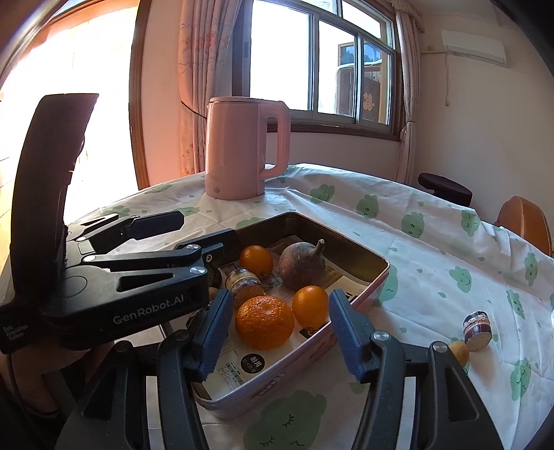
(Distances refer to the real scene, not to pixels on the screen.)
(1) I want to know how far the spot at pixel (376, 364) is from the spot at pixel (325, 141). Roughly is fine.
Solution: Approximately 155 cm.
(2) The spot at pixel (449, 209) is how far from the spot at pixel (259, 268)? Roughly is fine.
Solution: Just about 35 cm.
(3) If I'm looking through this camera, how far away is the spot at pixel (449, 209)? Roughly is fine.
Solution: It's about 30 cm away.
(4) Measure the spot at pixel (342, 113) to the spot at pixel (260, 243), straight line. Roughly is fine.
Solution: They're about 172 cm apart.
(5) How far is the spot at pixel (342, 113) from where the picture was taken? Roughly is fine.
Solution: The depth is 150 cm.
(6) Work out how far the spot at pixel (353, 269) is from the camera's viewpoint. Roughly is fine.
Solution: 23 cm, roughly.
